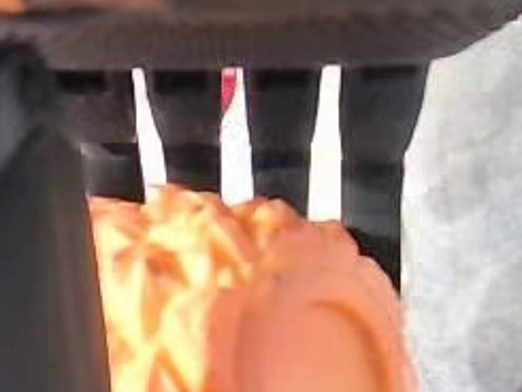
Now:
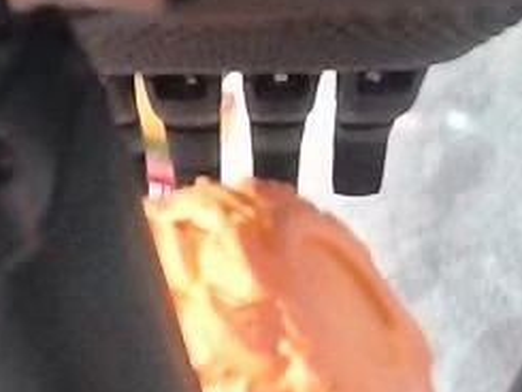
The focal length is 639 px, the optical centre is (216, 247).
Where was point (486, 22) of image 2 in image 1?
on the gripper
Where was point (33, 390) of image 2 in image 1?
on the gripper
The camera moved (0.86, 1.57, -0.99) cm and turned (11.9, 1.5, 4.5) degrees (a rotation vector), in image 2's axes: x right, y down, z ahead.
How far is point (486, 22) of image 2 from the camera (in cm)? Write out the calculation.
Same point in image 1: it moves with the camera, so can't triangulate
Estimated depth ≈ 6.7 cm
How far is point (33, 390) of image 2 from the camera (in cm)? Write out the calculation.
Same point in image 1: it moves with the camera, so can't triangulate
Estimated depth ≈ 5.2 cm
